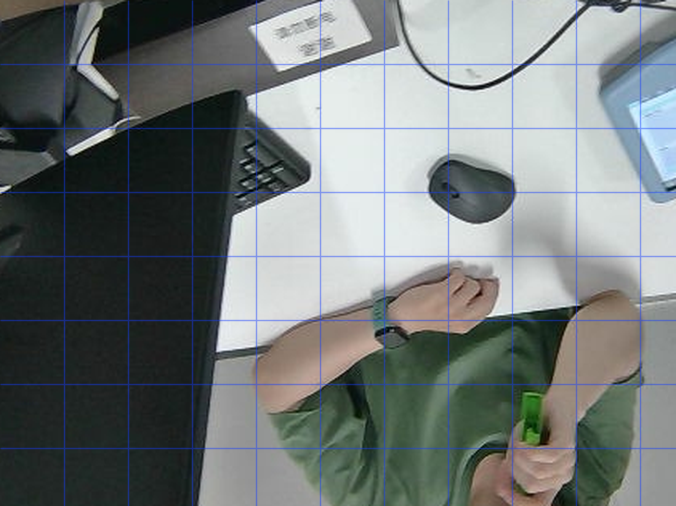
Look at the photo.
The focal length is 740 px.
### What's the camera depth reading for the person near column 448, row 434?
about 1.072 m

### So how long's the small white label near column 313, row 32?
about 0.080 m

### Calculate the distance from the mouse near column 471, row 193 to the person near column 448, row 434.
about 0.443 m

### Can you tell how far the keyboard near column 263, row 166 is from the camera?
about 0.748 m

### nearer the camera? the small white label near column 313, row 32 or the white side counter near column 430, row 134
the small white label

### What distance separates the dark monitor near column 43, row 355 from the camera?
about 0.425 m

